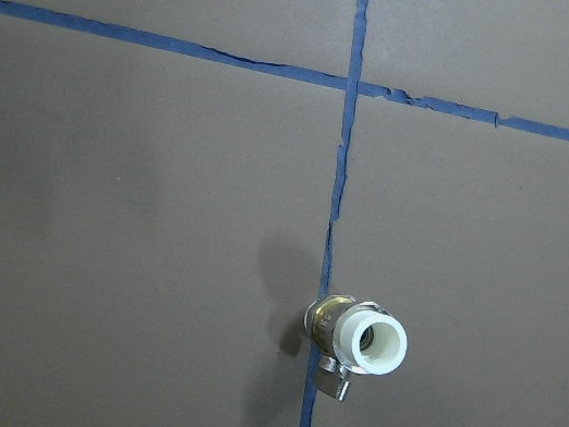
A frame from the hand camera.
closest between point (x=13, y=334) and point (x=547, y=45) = Point (x=13, y=334)
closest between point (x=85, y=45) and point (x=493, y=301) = Point (x=85, y=45)
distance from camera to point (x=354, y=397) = 366mm
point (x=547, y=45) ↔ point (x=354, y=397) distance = 329mm
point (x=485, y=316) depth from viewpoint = 394mm
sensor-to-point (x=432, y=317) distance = 385mm
